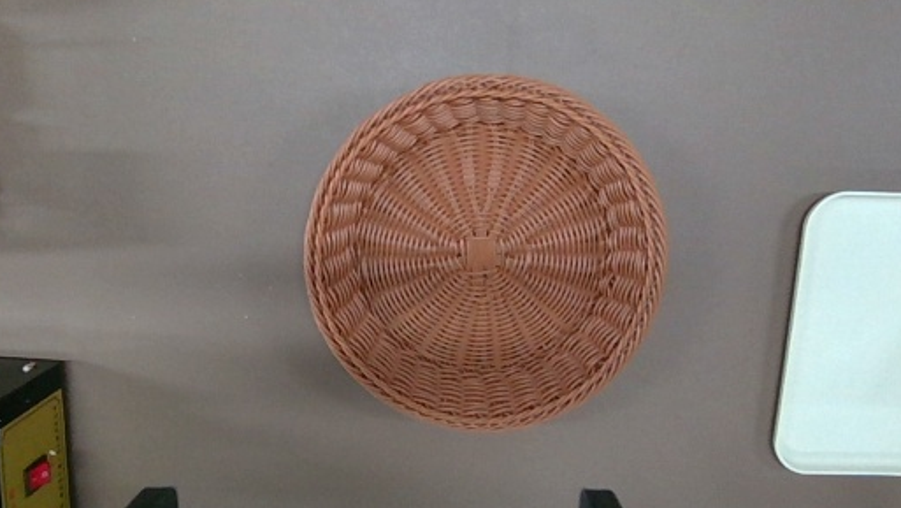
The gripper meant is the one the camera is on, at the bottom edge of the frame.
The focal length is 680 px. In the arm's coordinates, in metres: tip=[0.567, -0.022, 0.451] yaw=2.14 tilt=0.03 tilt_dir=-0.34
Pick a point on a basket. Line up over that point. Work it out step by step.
Basket: pixel (483, 248)
Spot straight below the gripper: (429, 249)
Error right in the image ≈ 0.047 m
Error up in the image ≈ 0.001 m
Image right, in the arm's axes = (cos(yaw), sin(yaw)) = (cos(2.14), sin(2.14)) = (-0.539, 0.842)
Image up, in the arm's axes = (-sin(yaw), cos(yaw)) = (-0.842, -0.539)
Move = error right × image right + error up × image up = 0.047 × (-0.539, 0.842) + 0.001 × (-0.842, -0.539) = (-0.026, 0.039) m
New position = tip + move = (0.567, -0.022) + (-0.026, 0.039) = (0.541, 0.017) m
Distance to move = √((-0.026)² + 0.039²) = 0.047 m
Already lined up (within 0.02 m)? 0.047 ≥ 0.02, so no
